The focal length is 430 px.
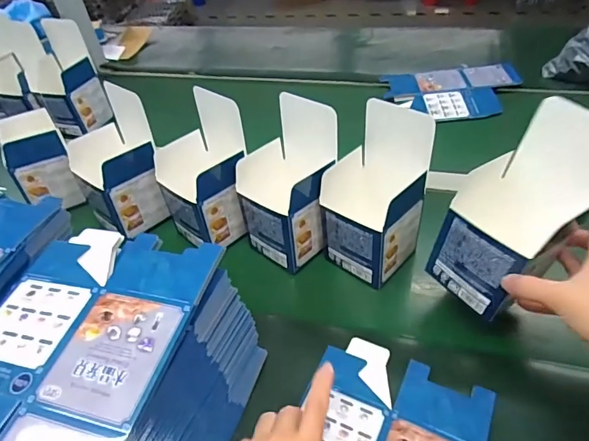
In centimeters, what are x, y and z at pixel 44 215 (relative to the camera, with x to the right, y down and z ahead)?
(-23.0, -0.4, 40.1)

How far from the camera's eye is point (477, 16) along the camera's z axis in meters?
2.537

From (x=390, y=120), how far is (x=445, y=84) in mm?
376

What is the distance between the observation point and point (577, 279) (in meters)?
0.333

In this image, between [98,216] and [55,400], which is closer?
[55,400]

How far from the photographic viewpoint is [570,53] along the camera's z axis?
0.742 m

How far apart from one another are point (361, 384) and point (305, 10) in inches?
98.72

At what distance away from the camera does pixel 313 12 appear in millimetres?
2493

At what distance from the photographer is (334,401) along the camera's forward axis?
40.6 centimetres

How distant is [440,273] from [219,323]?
0.224 m

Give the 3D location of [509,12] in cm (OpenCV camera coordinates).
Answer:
(118.6, -114.8, 240.1)

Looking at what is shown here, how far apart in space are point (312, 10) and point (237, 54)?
69.41 inches

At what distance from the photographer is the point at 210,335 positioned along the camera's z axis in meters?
0.363

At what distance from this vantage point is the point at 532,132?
1.272 feet

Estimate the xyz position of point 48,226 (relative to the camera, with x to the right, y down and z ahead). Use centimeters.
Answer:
(-22.7, 0.6, 40.2)

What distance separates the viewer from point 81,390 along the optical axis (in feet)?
0.924

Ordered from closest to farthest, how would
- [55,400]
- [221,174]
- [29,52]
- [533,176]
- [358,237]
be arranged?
[55,400], [533,176], [358,237], [221,174], [29,52]

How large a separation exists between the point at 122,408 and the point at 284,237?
0.260 m

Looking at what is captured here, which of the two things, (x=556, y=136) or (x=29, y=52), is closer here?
(x=556, y=136)

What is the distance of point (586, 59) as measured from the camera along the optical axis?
714 millimetres

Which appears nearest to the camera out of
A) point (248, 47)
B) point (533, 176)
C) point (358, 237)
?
point (533, 176)

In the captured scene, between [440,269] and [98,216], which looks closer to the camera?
[440,269]

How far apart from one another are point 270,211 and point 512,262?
24.6 cm
